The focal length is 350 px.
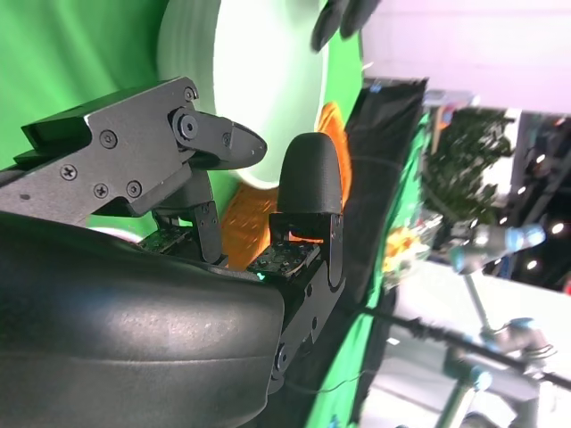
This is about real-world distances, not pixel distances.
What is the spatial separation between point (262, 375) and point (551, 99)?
2851mm

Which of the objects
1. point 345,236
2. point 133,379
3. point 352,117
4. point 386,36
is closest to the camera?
point 133,379

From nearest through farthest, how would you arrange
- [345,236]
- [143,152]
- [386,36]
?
[143,152] → [345,236] → [386,36]

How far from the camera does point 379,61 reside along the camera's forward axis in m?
2.646

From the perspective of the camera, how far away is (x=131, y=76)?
26.7 centimetres

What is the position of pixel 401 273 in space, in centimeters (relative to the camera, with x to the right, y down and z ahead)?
(34.6, 18.8, 108.2)

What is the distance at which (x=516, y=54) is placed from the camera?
82.86 inches

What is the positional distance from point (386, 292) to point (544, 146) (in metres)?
4.132

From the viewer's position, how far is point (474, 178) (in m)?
3.936

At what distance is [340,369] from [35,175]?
2.941 feet

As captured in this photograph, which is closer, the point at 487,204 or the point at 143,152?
the point at 143,152

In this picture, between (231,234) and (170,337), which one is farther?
(231,234)

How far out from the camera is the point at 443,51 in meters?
2.315

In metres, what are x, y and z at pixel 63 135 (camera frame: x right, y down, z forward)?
(-0.060, -0.021, 0.091)

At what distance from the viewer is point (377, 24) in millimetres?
2384

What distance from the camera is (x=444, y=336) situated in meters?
0.811

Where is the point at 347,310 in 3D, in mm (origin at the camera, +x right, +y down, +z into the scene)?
(147, 254, 902)

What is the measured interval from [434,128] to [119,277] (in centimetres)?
336.8

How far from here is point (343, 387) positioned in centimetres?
88.8

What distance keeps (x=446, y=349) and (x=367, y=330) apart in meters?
0.564

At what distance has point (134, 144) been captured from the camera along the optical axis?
9.7 cm

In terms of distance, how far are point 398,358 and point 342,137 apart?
4.297ft

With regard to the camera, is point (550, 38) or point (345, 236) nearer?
point (345, 236)
